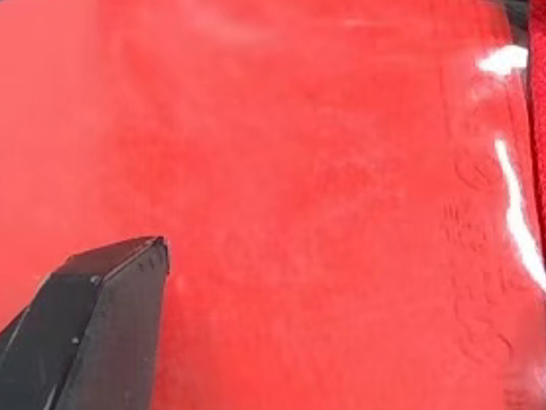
> Tell me how far into the scene the surface at x=341, y=359 sits, measured from the camera. Measure in centimeters. Format: JSON
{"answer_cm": 10.4}
> Estimate the distance from the camera to the surface at x=302, y=223. Measure in centimeters. Format: JSON
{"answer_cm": 11.4}
> How far is the glossy red panel located at x=276, y=231 to the surface at x=341, y=359? Measure in centimeters. Format: JSON
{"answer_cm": 2.2}
> Find the depth of the surface at x=332, y=269. Measure in centimeters. Format: JSON
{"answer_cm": 11.0}
> Give me the depth of the surface at x=131, y=93. Measure in centimeters. Format: JSON
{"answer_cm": 13.0}
> What distance is the glossy red panel located at x=276, y=231 from the camera at? Measure in centimeters. Format: JSON
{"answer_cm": 11.4}
> What's the distance from my viewpoint to the surface at x=539, y=101? Measure in centimeters. Format: JSON
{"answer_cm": 11.5}
